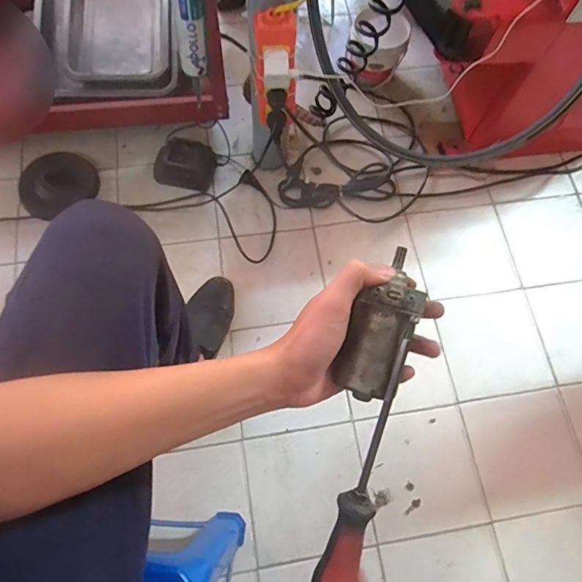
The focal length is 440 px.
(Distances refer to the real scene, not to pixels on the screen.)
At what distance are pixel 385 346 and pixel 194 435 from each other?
15.7cm

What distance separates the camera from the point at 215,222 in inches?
35.25

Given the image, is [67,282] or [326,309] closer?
[326,309]

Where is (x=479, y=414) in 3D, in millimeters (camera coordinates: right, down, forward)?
(342, 224, 791)

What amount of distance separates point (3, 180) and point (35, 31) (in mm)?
305

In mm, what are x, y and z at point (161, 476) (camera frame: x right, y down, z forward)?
(-216, 310, 726)

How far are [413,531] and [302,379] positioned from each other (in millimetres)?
563

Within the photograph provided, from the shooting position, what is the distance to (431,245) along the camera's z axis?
89.7cm

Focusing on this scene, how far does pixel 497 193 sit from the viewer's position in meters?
0.938

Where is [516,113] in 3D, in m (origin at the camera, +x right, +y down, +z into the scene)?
(0.412, -0.325, 0.795)

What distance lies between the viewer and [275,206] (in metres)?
0.913

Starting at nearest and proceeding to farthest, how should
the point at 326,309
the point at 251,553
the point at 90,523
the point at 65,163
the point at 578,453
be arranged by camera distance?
the point at 326,309 → the point at 90,523 → the point at 251,553 → the point at 578,453 → the point at 65,163

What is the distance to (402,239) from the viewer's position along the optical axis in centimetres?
90.1

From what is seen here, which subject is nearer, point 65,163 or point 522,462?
point 522,462

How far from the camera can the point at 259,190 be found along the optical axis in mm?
923

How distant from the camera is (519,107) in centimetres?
78.7

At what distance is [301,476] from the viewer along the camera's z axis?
756mm

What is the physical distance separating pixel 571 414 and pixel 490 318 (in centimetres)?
21.8

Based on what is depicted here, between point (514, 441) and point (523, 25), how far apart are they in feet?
2.269

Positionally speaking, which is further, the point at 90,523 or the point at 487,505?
the point at 487,505

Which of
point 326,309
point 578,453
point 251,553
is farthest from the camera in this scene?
point 578,453

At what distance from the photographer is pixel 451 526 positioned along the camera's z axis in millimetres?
729

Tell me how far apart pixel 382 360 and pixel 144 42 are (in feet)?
3.046
